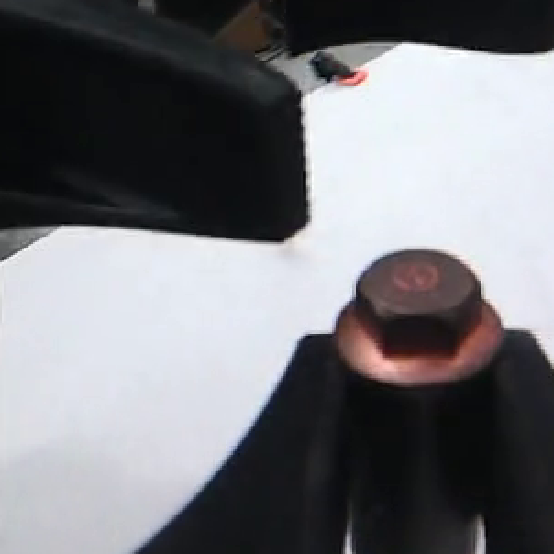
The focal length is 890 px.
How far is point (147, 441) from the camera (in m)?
0.48
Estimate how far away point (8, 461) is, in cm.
49.9
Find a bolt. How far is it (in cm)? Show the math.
Position in the image: (421, 298)
Edges: (354, 303), (483, 303)
Size in the image = 483 - 354 = 129 px
True size ~ 1.5 cm
Depth = focal length * true size / size in the image = 890 * 1.5 / 129 = 10.3 cm
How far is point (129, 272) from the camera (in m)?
0.60
